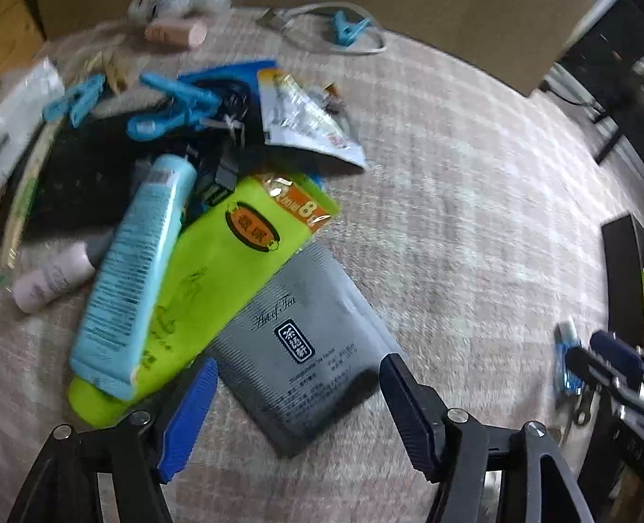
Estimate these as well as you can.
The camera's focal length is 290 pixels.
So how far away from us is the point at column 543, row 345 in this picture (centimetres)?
Its depth is about 13.5 centimetres.
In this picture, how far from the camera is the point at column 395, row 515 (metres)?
About 0.098 metres.
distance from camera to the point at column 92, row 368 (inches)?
The camera is 3.0 inches from the point at column 92, row 368.
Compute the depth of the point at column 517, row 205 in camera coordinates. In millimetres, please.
Its depth is about 153 millimetres.
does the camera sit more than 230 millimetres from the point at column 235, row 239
No.
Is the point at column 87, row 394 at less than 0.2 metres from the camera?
Yes.
